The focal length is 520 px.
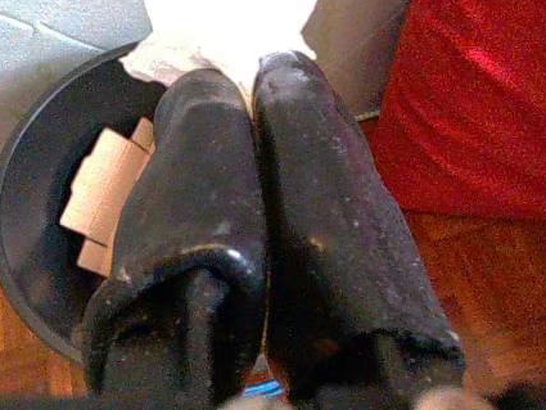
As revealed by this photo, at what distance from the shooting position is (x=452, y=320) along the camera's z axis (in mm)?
644

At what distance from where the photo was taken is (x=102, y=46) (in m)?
0.474

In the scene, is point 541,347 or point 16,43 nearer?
point 16,43

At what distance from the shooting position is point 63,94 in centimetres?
40.6

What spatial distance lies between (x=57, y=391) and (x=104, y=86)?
0.366m

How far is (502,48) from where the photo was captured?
42.5 centimetres

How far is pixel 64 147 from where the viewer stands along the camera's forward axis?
0.442m

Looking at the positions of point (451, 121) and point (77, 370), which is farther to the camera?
point (77, 370)

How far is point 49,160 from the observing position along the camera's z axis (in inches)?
16.85

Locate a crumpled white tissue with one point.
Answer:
(243, 8)

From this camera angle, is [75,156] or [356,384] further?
[75,156]

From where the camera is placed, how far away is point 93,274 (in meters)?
0.481

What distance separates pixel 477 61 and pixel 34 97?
1.389 ft

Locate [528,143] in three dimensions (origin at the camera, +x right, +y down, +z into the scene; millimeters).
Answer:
(238, -59, 501)

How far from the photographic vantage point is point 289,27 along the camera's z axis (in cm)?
9.5

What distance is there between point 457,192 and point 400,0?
0.710 ft

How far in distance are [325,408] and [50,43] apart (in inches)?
18.59

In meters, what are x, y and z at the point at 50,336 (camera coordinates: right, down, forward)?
(-0.147, 0.086, 0.337)
